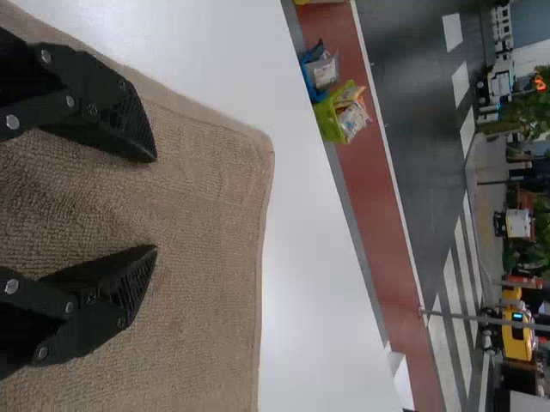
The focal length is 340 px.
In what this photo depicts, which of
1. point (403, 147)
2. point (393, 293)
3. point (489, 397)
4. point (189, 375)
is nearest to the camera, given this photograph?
point (189, 375)

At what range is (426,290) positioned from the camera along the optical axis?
3587 millimetres

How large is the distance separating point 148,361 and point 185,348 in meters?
0.026

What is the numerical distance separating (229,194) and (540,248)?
11.138 m

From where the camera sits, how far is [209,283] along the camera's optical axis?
23.5cm

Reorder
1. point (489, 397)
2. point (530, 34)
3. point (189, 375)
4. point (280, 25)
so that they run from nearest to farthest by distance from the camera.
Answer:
point (189, 375) < point (280, 25) < point (489, 397) < point (530, 34)

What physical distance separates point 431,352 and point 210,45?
4.141 m

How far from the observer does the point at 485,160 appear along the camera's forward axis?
7109mm

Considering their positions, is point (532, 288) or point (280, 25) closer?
point (280, 25)

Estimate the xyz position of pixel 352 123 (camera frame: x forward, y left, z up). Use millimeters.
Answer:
(1780, -413, 421)

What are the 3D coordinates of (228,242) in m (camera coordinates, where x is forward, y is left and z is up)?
(0.251, 0.034, -0.030)

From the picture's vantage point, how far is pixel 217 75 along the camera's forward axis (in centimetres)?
25.3

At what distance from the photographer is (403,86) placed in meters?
3.386

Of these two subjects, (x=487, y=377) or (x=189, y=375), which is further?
(x=487, y=377)

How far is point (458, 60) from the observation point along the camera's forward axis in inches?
243.22

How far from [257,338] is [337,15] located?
2499 mm

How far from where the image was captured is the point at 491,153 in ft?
25.589

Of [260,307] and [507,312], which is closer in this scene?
[260,307]

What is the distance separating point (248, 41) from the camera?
282 mm

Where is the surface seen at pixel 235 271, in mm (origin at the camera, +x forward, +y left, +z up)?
(254, 30, -52)

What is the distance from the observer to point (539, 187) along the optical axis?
31.640ft

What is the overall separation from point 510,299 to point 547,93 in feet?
15.065

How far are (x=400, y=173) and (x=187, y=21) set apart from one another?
3125 mm
